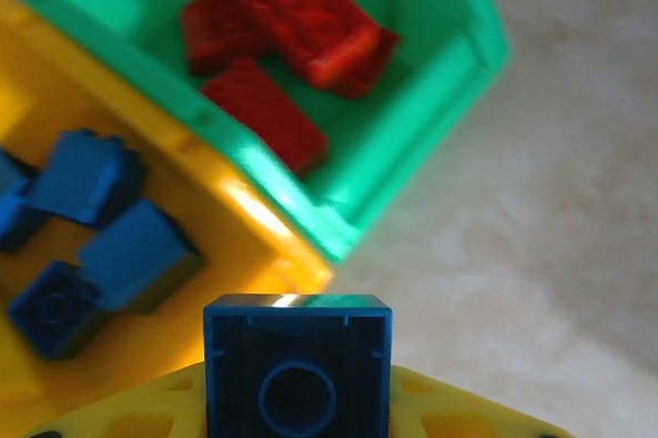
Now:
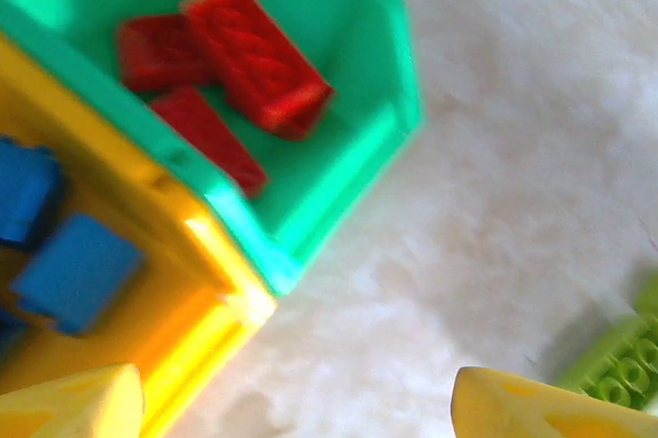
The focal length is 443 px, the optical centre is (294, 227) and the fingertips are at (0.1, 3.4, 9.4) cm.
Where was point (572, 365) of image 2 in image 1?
out of view
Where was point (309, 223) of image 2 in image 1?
[366, 181]
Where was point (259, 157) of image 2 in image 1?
[321, 122]
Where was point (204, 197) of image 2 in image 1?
[231, 156]
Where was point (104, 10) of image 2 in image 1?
[171, 1]
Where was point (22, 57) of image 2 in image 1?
[73, 46]
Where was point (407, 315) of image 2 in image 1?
[504, 287]
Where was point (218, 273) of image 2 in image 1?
[261, 238]
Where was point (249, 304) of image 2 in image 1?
[297, 269]
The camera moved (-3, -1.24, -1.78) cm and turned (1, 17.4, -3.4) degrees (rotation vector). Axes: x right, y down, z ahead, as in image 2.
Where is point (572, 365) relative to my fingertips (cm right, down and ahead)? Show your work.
In image 1: out of view, so can't triangulate
Depth ≈ 23.9 cm
Right of the camera ≈ 15.2 cm
Down from the camera ≈ 7.5 cm
Offset = (right, down, depth) − fingertips = (15.2, 7.5, 23.9) − (0.1, 3.4, 9.4) = (15.1, 4.1, 14.5) cm
Would the fingertips close on that exact spot? no
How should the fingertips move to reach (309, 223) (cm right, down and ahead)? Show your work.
In image 1: (366, 181)
Lens distortion: small
Corrected for the turn = (366, 181) rotated by (-1, -17.4, 3.4) degrees = (233, 189)
Parallax in x = 233 − 309 = -76 px
Pixels from centre = 233 − 294 = -61 px
Depth = (focal length × move right − pixels from centre × move ahead) / parallax = (443 × (-3) − (-61) × (-1.78)) / (-76) = (-1329 − 108.58) / (-76) = -1437.58 / (-76) = 18.9 cm
Right of the camera = (x − centre x) × depth / focal length = (309 − 294) × 18.9 / 443 = 0.6 cm
Down from the camera = (y − centre y) × depth / focal length = (223 − 227) × 18.9 / 443 = -0.2 cm
Offset = (right, down, depth) − fingertips = (0.6, -0.2, 18.9) − (0.1, 3.4, 9.4) = (0.5, -3.6, 9.5) cm
Would the fingertips close on that exact spot? no
